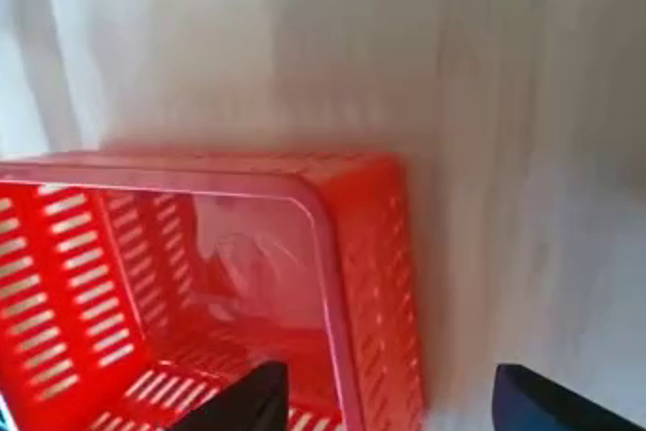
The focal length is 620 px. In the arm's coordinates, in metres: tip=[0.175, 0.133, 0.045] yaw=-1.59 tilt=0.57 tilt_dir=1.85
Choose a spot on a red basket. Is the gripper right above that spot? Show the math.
Red basket: at (171, 337)
Going straight down, the gripper lands at: (520, 255)
Gap right in the image ≈ -0.132 m
Gap up in the image ≈ -0.067 m
Image right, in the arm's axes = (cos(yaw), sin(yaw)) = (cos(-1.59), sin(-1.59)) = (-0.019, -1.000)
Image up, in the arm's axes = (-sin(yaw), cos(yaw)) = (1.000, -0.019)
Move = gap right · image right + gap up · image up = -0.132 · (-0.019, -1.000) + (-0.067) · (1.000, -0.019) = (-0.064, 0.133) m
Goal = tip + move = (0.175, 0.133) + (-0.064, 0.133) = (0.111, 0.266) m
Distance to move = √((-0.064)² + 0.133²) = 0.148 m
Lined up (within 0.02 m)? 0.148 ≥ 0.02, so no
